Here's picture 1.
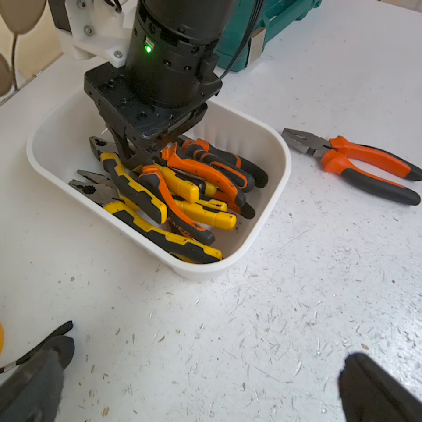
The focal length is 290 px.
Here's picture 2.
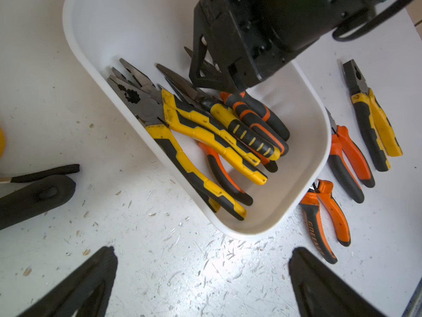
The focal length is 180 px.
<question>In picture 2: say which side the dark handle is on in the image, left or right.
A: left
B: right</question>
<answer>A</answer>
